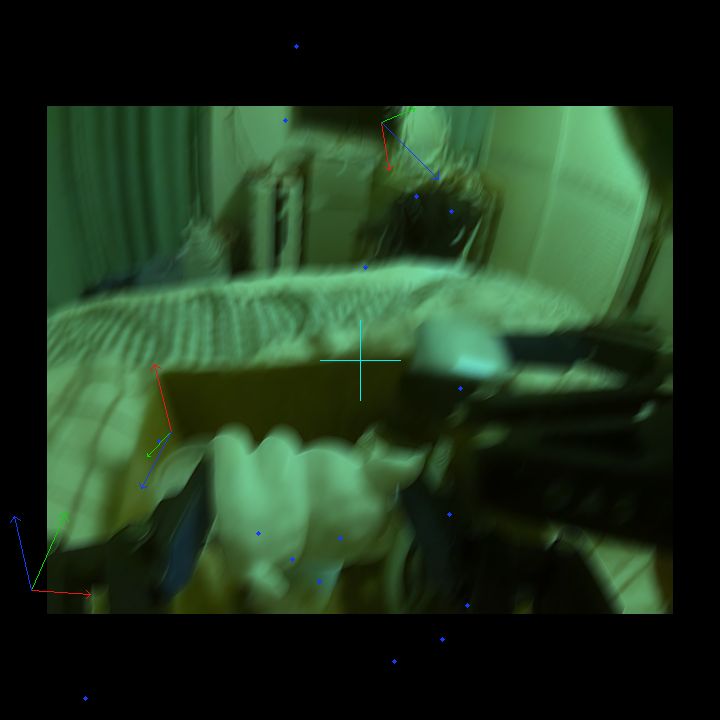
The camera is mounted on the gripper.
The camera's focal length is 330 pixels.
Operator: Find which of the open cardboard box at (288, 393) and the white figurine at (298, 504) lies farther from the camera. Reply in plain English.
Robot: Comparing the white figurine at (298, 504) and the open cardboard box at (288, 393), the more distant object is the open cardboard box.
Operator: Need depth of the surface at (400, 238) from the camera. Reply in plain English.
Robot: Seen from the camera, the surface at (400, 238) lies at a depth of 136.4 cm.
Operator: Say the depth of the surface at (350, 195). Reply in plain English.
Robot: Relative to the camera, the surface at (350, 195) sits at a depth of 183.1 cm.
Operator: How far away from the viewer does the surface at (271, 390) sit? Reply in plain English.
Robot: Along the camera's viewing axis, the surface at (271, 390) is 21.5 cm out.
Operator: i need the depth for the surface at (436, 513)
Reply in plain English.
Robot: In camera coordinates, the surface at (436, 513) has a depth of 7.8 cm.
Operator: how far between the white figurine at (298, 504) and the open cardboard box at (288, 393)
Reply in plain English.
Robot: The distance from the white figurine at (298, 504) to the open cardboard box at (288, 393) is 13.5 cm.
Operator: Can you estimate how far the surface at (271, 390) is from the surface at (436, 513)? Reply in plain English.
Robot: The Euclidean distance from the surface at (436, 513) to the surface at (271, 390) measures 16.0 cm.
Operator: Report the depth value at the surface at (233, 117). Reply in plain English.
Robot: The surface at (233, 117) is at a depth of 151.5 cm.
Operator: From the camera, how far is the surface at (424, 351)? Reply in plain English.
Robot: From where the picture was taken, the surface at (424, 351) is about 13.3 cm away.
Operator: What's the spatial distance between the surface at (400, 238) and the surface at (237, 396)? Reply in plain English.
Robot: The real-world distance between the surface at (400, 238) and the surface at (237, 396) is approximately 130.9 cm.
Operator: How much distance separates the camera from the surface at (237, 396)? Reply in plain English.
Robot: From the viewpoint of this photo, the surface at (237, 396) is 20.9 cm away.
